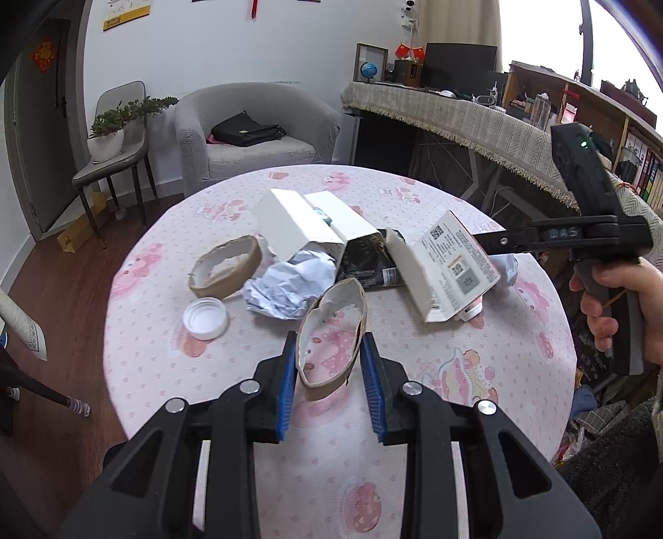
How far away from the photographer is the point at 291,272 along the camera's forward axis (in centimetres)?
15.4

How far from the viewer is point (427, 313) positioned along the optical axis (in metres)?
0.165

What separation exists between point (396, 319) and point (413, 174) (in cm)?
168.3

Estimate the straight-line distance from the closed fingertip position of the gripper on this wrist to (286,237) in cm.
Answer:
7.5

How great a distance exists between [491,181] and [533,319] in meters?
1.065

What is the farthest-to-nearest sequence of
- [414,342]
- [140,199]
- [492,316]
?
[140,199]
[492,316]
[414,342]

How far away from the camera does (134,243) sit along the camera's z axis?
3.307 ft

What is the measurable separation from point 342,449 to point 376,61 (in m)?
1.934

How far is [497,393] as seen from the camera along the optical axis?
0.135 m

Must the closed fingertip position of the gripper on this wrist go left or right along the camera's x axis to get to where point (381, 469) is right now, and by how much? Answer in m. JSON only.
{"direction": "right", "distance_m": 0.027}

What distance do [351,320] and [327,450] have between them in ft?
0.298

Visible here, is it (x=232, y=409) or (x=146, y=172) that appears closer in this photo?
(x=232, y=409)

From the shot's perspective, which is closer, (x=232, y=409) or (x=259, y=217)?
(x=232, y=409)

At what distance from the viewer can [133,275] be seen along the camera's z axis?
183mm

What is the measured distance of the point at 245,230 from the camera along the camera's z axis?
0.246 meters

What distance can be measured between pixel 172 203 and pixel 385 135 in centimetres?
138.9

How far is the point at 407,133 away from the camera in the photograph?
144.1 centimetres

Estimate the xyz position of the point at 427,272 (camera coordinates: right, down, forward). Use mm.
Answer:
(76, -2, 190)

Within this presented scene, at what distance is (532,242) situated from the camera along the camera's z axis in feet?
0.431

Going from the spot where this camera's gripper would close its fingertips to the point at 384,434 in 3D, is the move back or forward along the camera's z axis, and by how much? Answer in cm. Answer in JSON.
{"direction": "back", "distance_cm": 6.7}

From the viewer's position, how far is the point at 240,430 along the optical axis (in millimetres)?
55

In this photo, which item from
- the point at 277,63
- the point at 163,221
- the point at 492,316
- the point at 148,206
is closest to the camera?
the point at 492,316

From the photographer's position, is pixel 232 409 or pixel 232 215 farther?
pixel 232 215

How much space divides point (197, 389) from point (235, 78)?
1613mm

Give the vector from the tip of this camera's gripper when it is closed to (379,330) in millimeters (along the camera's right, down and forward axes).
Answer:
(35, 4, 42)

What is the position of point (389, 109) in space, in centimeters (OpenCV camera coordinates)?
(31.0, -85.7, 110.0)

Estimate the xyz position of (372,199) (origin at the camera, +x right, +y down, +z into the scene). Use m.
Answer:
(0.056, -0.099, 0.323)
